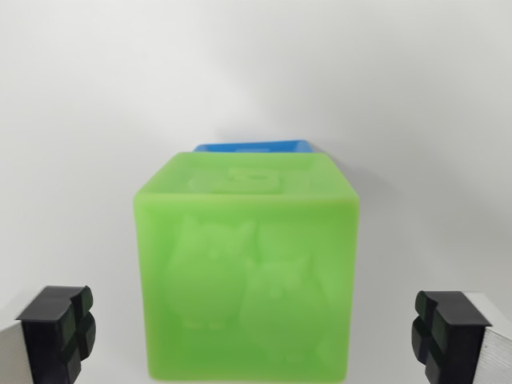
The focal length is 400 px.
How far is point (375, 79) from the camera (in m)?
0.190
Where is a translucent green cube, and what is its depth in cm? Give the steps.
Pixel: (248, 235)
Edges: (140, 266), (354, 267)
Size in pixels = √((354 - 140)² + (267 - 266)²) = 214 px
Actual size ≈ 5.4 cm
Distance = focal length × actual size / size in pixels = 400 × 5.4 / 214 = 10.1 cm
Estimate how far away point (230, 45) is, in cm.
18.5
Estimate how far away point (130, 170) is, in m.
0.201
